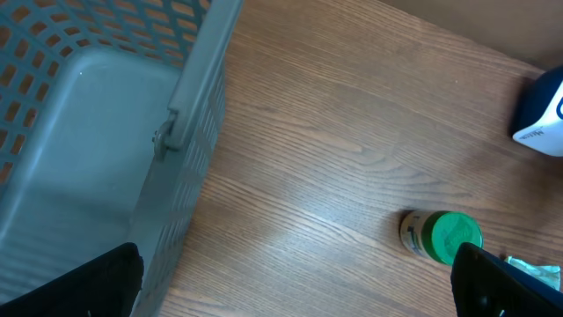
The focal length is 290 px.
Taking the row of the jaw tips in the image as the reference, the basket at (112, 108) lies above it.
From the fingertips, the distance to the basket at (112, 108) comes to 41.6cm.
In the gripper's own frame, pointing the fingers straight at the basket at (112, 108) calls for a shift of 24.8cm to the left and 4.3cm down.
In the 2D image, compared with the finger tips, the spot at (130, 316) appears lower.
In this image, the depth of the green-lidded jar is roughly 28.9cm.
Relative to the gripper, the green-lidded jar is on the right.
